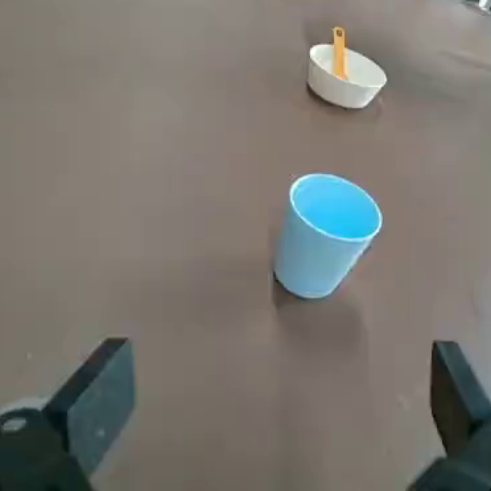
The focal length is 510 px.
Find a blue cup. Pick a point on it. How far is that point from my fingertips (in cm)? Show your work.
Where the fingertips would meet: pixel (285, 347), depth ≈ 15.6 cm
Blue cup: pixel (324, 240), depth ≈ 37.2 cm
Forward = object depth − fingertip depth = 37.2 − 15.6 = 21.6 cm
Right of the fingertips ≈ 1.7 cm
Down from the fingertips ≈ -0.8 cm
Distance = √(forward² + right² + down²) = √(21.6² + 1.7² + (-0.8)²) = 21.7 cm
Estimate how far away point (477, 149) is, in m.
0.76
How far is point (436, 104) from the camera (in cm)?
85.1
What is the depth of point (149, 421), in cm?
31.1
